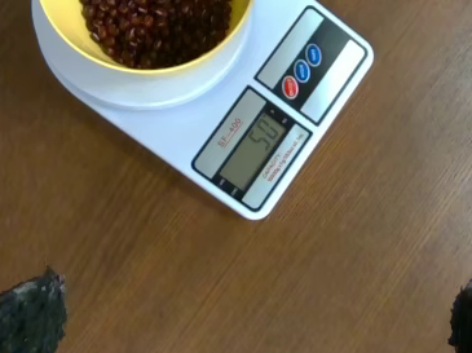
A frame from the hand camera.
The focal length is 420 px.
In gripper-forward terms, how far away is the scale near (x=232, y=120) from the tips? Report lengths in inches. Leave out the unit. 7.6
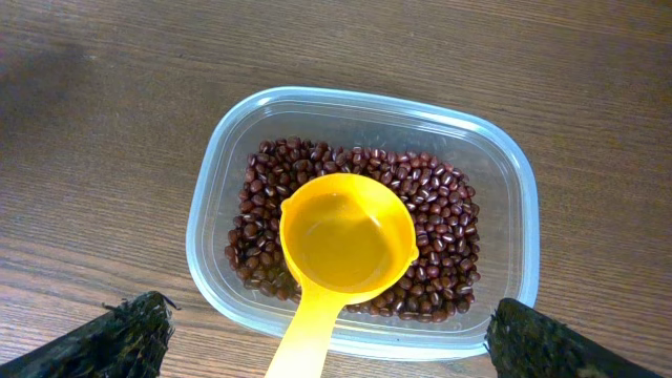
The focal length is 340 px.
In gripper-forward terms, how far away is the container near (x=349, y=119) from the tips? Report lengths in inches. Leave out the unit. 4.2
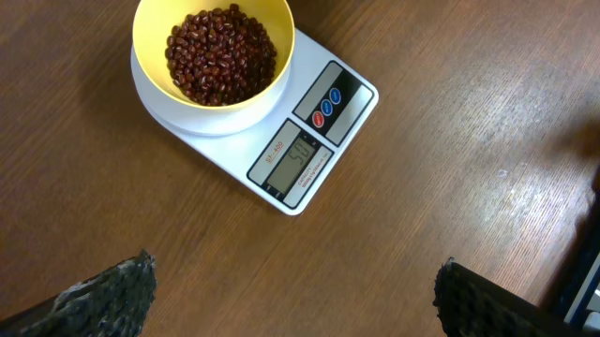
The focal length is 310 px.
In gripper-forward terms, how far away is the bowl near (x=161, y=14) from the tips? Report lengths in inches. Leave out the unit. 7.9
